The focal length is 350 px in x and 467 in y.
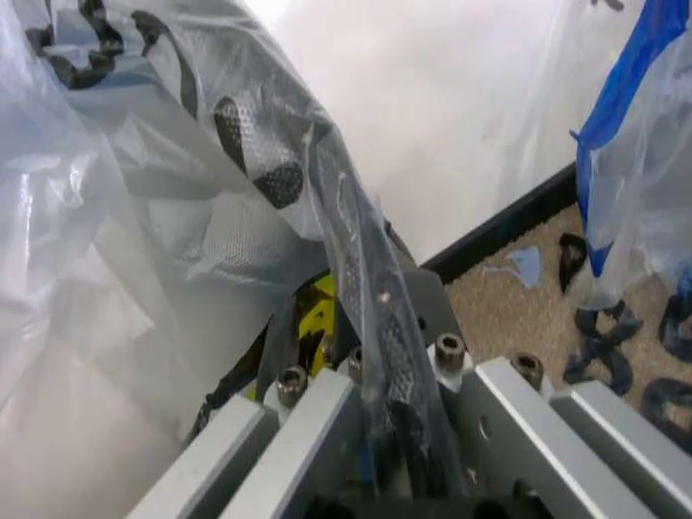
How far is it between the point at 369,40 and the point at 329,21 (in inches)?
1.64

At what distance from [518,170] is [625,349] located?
7.63 inches

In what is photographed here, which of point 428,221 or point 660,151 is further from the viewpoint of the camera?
point 428,221

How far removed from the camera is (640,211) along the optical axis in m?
0.349

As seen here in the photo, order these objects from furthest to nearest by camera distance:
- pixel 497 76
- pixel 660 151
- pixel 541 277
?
pixel 541 277
pixel 497 76
pixel 660 151

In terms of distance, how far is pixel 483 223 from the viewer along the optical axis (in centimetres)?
48.7

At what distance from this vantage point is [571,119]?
0.403 meters

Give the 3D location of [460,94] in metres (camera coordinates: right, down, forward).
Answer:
(0.130, -0.137, 0.385)

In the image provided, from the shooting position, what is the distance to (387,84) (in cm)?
37.0

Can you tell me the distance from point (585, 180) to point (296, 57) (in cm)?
29.0

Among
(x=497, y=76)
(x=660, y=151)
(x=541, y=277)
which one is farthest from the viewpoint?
(x=541, y=277)

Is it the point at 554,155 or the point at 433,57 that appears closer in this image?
the point at 433,57

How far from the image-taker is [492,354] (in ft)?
1.486

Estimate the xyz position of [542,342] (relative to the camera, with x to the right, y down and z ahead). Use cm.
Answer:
(24.6, 7.5, 43.0)

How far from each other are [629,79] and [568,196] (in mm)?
195

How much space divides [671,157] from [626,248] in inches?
2.87

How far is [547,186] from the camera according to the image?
1.528 ft

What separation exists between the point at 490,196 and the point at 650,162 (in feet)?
0.550

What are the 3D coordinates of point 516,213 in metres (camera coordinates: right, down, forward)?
(0.240, -0.049, 0.481)

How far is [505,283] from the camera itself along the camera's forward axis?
48.6 centimetres

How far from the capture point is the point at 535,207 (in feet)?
1.569

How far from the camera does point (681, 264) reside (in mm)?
358
